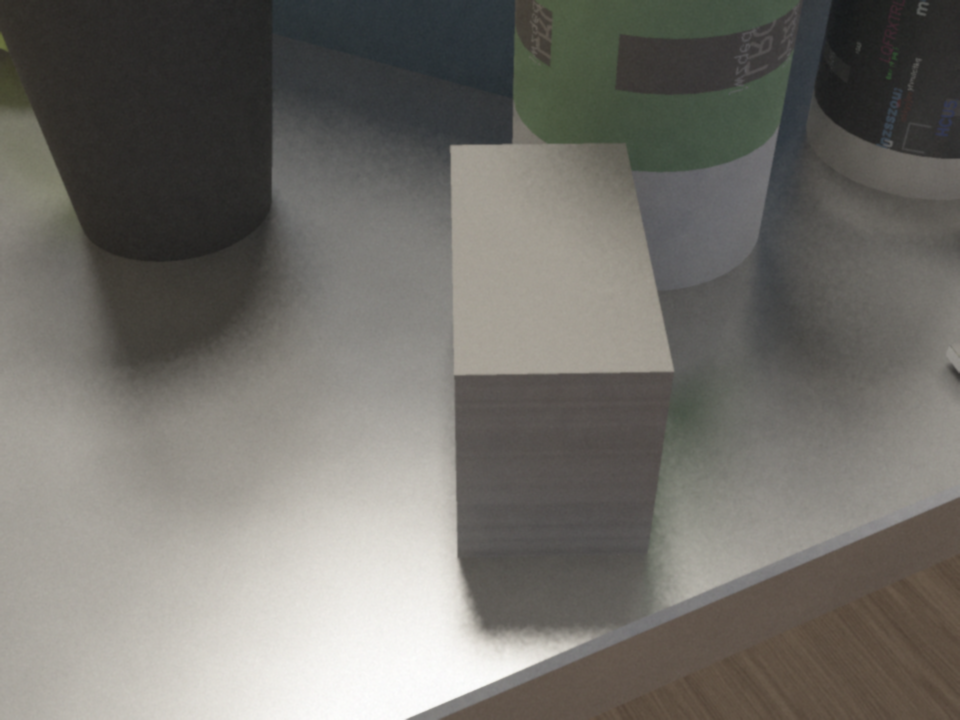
Compare the surface at (433, 425) with the block at pixel (554, 353): which one is closer to the camera? Answer in JSON. -> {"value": "block at pixel (554, 353)"}
Quick check: how far is the block at pixel (554, 353) from the surface at (245, 537)? [centimeters] Answer in JSON. -> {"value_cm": 8.9}
Between the surface at (352, 46) and the surface at (245, 537), which is further from where the shot was taken? Answer in JSON. -> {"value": "surface at (352, 46)"}
How far does the surface at (657, 239) lie from the point of view of this shot? [centimeters] Answer in JSON. -> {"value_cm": 33.8}
What's the length of the vector from the surface at (205, 391) to the surface at (657, 239)? [centimeters] Answer in JSON. -> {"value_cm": 12.8}
How far would I have to move to get from the surface at (857, 267) to the surface at (159, 550) in a straight line? [centimeters] Answer in JSON. -> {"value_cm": 21.1}
How much distance separates the camera from the surface at (205, 391)? [centimeters] Answer in JSON. -> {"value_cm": 31.9}
How far does the camera sit from the surface at (159, 550)? [centimeters] Answer in JSON. -> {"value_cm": 28.0}
